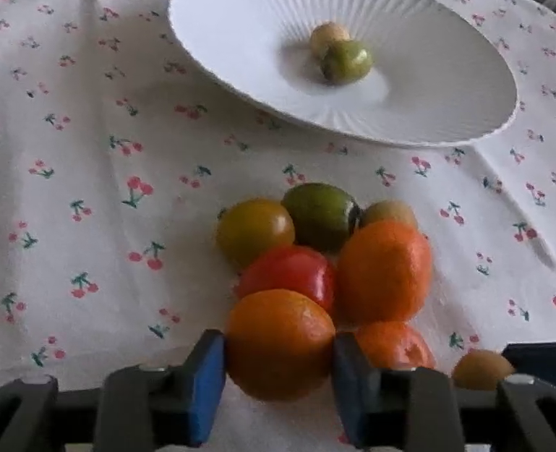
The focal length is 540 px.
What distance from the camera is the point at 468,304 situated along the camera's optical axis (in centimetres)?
23.1

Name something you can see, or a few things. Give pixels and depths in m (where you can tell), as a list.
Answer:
- small mandarin (392, 346): 0.183 m
- green fruit (346, 61): 0.307 m
- red tomato (287, 277)
- white ribbed plate (258, 35): 0.323 m

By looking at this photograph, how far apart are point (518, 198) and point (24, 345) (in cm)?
26.2

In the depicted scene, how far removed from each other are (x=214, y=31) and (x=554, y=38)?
307 mm

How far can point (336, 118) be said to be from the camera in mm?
293

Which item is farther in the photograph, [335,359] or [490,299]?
[490,299]

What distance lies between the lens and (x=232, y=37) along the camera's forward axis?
0.995 ft

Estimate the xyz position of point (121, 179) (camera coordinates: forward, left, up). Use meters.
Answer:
(0.243, 0.073, 0.021)

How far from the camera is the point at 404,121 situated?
293 mm

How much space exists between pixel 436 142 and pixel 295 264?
0.339 ft

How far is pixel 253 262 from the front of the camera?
0.205 m

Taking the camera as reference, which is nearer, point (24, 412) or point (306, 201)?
point (24, 412)

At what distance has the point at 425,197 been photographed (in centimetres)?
27.3

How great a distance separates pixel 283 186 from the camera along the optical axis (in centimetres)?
26.2

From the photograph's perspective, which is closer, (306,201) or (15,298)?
(15,298)

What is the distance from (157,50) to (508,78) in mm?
219

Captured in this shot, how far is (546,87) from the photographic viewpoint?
370 millimetres

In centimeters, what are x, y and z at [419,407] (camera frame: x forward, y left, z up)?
(8.7, -2.4, -3.1)
